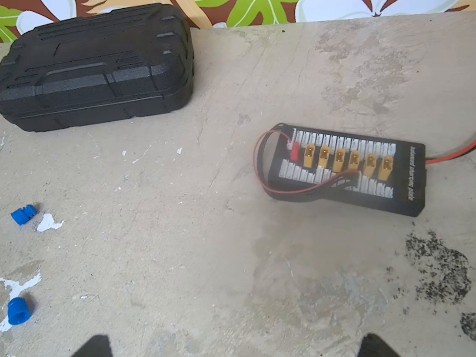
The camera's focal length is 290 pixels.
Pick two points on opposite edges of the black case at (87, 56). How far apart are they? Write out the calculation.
Physical size ~ 14.0 cm
Endpoints: (82, 18), (98, 122)
Size in pixels = sqrt((98 - 82)**2 + (122 - 18)**2) = 105 px
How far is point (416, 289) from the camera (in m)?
0.24
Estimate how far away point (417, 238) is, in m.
0.25
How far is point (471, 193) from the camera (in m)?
0.27
